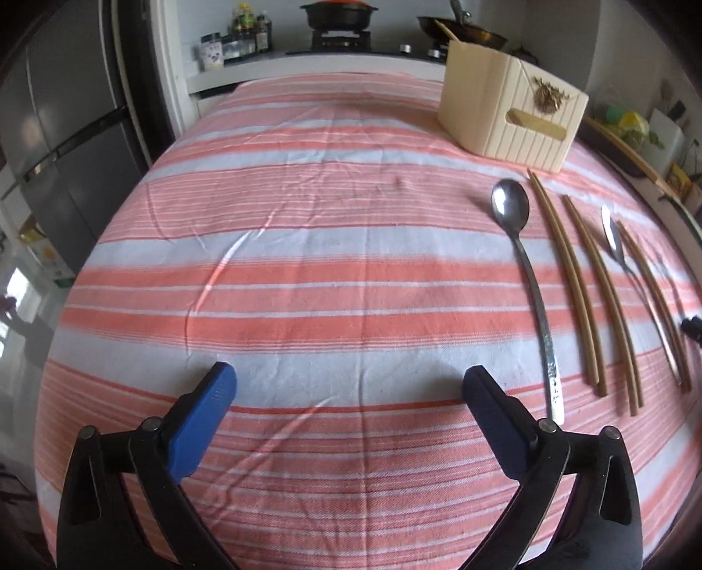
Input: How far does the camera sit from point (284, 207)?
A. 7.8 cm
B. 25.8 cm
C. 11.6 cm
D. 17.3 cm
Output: D.
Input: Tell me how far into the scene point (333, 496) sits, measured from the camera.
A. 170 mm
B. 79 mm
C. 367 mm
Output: B.
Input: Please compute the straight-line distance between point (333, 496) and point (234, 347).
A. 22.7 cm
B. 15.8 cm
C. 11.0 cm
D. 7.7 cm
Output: D.
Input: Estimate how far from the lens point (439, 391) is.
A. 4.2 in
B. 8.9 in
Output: A.
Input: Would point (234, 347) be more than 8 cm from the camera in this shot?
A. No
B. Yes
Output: B.
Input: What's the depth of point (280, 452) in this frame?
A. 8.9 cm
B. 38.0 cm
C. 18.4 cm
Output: A.
